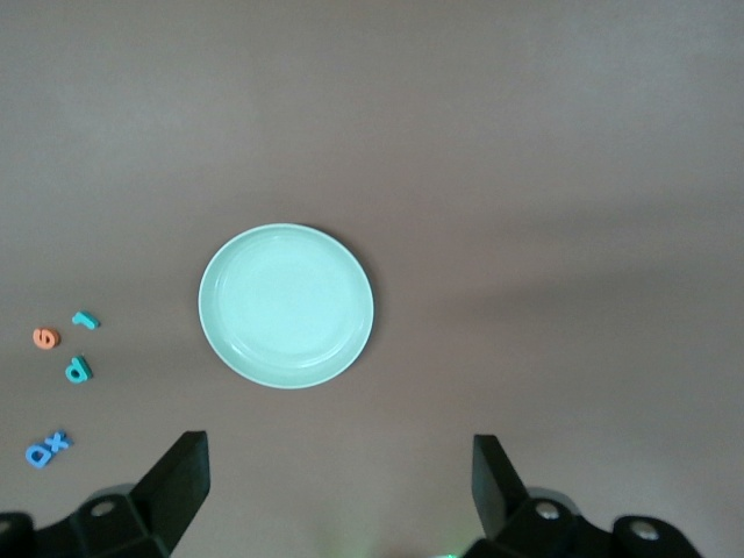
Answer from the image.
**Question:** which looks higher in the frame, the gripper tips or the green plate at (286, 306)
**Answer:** the green plate at (286, 306)

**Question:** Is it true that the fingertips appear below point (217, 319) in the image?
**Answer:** yes

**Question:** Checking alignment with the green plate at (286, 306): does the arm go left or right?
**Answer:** left

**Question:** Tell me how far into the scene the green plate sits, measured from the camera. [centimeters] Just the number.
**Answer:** 53.5

